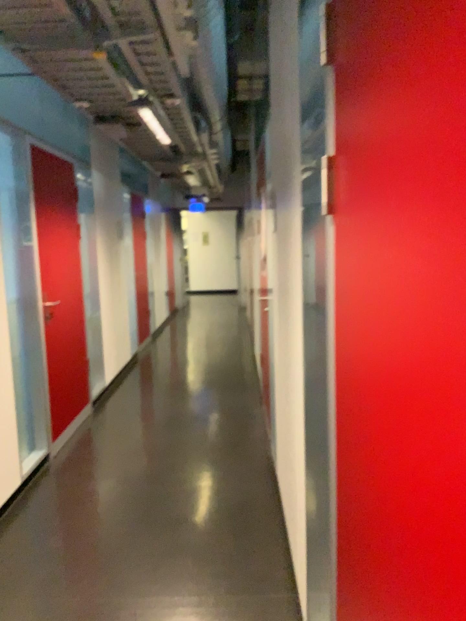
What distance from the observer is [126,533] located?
2621mm

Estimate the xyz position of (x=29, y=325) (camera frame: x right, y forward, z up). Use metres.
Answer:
(-1.31, 3.38, -0.14)

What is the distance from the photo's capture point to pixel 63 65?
2535 millimetres

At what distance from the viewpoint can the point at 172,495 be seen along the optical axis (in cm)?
301

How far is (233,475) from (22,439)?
1.27m

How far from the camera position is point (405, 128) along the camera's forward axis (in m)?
0.67

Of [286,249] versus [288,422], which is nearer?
[286,249]

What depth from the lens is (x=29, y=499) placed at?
2.99 m

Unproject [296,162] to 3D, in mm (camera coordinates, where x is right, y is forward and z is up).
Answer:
(254, 2072, 559)

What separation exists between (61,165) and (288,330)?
2532 mm

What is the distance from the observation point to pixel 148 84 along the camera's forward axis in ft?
9.65

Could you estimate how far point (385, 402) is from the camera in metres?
0.77

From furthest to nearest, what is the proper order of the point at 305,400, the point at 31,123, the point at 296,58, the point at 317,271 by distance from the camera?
the point at 31,123
the point at 296,58
the point at 305,400
the point at 317,271

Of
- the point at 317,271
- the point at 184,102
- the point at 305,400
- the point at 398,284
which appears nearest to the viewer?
the point at 398,284

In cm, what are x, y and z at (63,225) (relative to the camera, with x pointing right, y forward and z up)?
(-126, 390, 58)

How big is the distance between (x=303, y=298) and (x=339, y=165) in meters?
0.83

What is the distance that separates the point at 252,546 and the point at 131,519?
691mm

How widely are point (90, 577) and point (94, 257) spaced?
2.92 m

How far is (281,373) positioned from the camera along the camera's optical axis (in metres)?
2.49

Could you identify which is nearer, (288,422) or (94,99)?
(288,422)

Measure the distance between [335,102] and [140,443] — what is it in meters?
3.31

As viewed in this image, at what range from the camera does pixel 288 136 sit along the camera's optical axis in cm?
205

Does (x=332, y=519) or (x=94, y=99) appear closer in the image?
(x=332, y=519)
